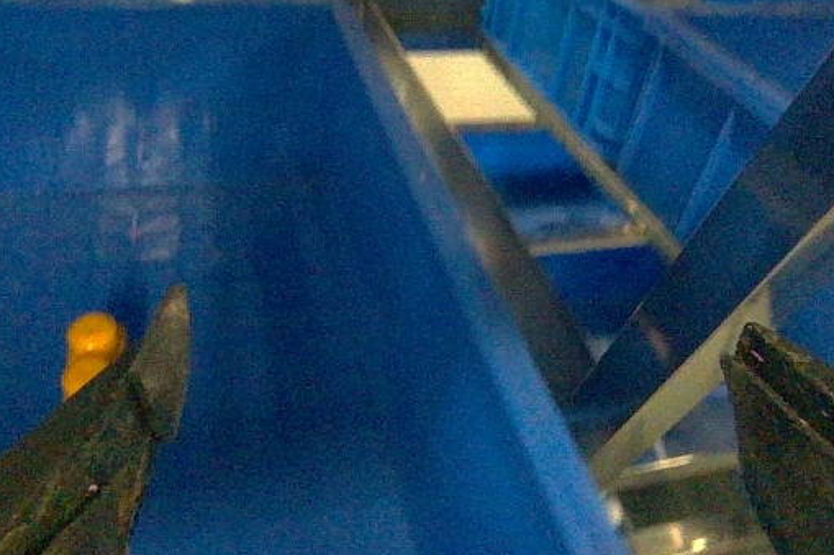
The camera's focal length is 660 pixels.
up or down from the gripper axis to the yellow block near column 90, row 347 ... down
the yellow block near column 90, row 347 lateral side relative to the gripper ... left
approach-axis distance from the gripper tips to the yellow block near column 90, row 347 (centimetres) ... 21.0
